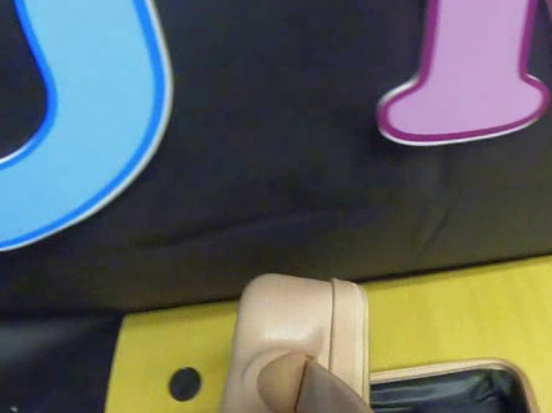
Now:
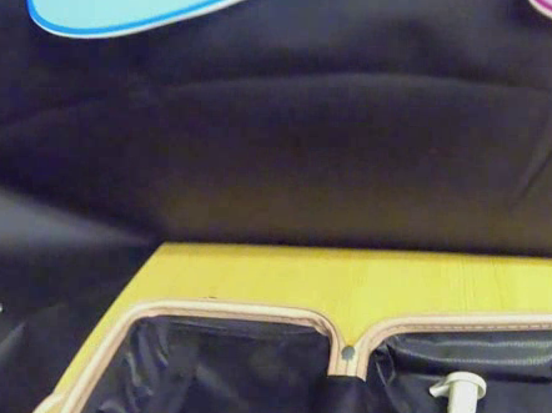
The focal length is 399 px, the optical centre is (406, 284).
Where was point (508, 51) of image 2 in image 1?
[375, 170]
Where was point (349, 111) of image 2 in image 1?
[244, 239]
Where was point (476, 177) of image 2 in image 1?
[374, 253]
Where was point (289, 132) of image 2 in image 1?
[199, 258]
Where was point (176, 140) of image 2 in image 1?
[106, 277]
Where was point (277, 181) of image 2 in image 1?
[204, 282]
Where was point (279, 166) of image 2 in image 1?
[201, 275]
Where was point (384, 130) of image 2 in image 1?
[280, 244]
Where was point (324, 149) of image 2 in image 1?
[234, 261]
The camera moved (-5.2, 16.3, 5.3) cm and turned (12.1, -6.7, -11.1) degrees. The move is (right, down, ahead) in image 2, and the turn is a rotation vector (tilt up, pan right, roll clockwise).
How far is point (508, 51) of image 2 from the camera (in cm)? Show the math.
Same point in image 1: (375, 170)
Lens distortion: too large to triangulate
Estimated depth ~ 24.4 cm
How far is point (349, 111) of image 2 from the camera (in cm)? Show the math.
Same point in image 1: (244, 239)
Lens distortion: too large to triangulate
Estimated depth ~ 29.5 cm
